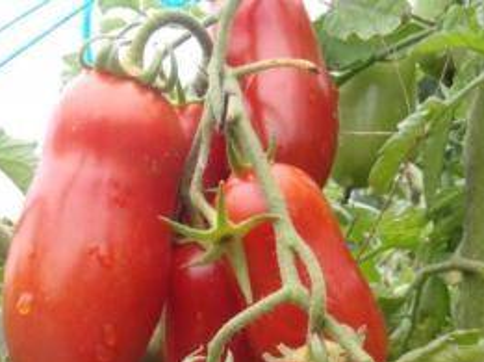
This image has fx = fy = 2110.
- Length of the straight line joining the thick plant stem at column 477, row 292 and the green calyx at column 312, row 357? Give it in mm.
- 163 mm
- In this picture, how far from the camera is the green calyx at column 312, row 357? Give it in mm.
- 628 mm
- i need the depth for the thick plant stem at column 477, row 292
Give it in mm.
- 775 mm
